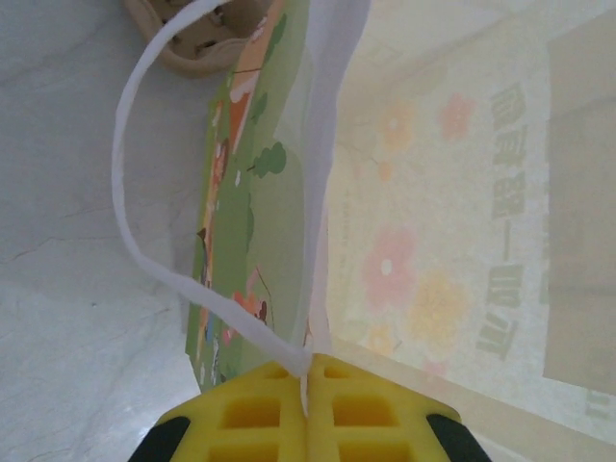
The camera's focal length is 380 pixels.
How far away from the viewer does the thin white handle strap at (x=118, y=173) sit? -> About 302 millimetres.
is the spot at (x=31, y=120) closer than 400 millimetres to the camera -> yep
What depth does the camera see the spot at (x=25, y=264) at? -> About 276 millimetres.
